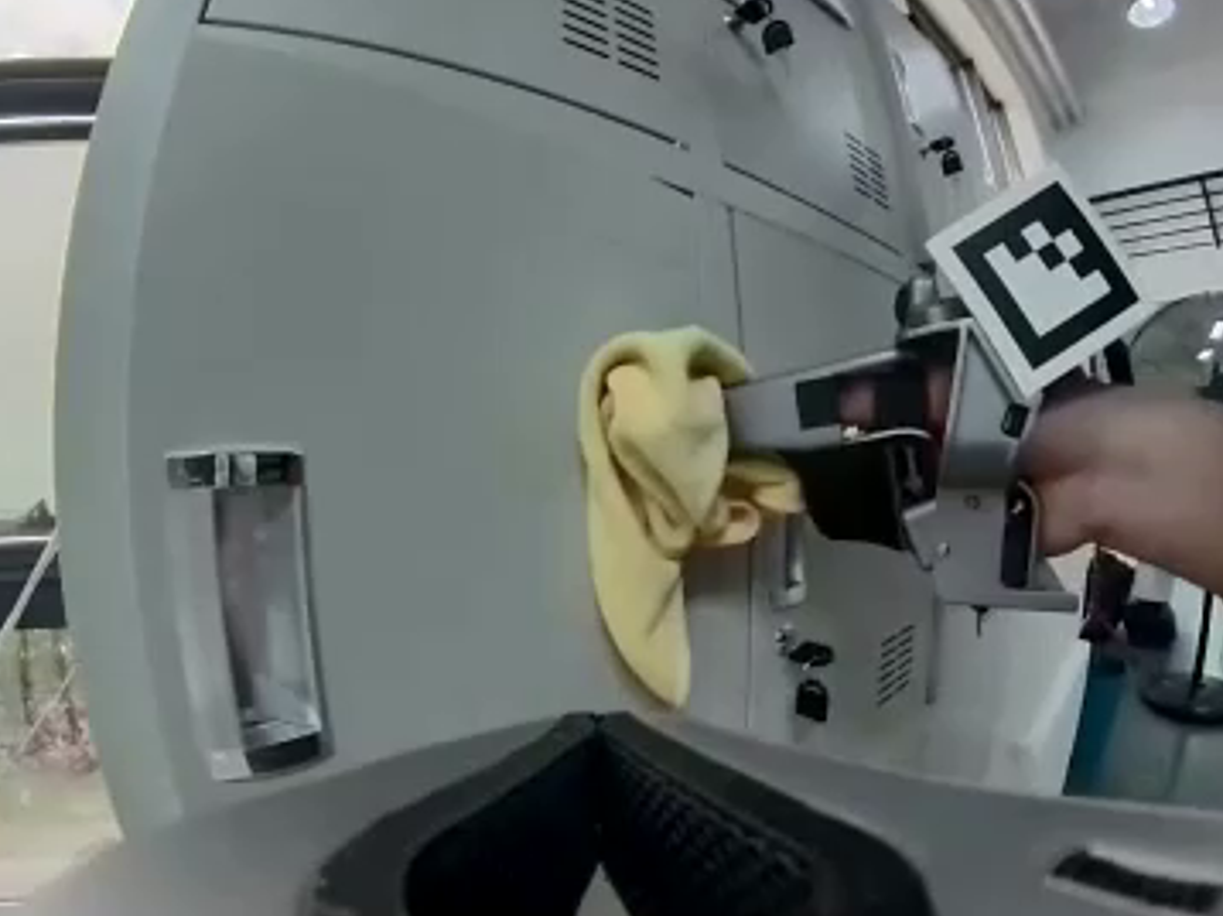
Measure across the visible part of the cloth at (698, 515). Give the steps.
Physical size ≈ 9.4 cm
Endpoints: (590, 525), (801, 506)
Size in the image = √((801 - 590)² + (525 - 506)²) = 212 px
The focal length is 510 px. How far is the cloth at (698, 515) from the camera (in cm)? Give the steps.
Distance from the camera = focal length · physical size / size in the image = 510 · 9.4 / 212 = 22.6 cm
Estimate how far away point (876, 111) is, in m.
0.437
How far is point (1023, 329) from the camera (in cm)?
14.0
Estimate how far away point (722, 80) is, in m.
0.306
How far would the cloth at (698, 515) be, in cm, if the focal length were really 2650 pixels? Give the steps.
Distance from the camera = focal length · physical size / size in the image = 2650 · 9.4 / 212 = 117.5 cm
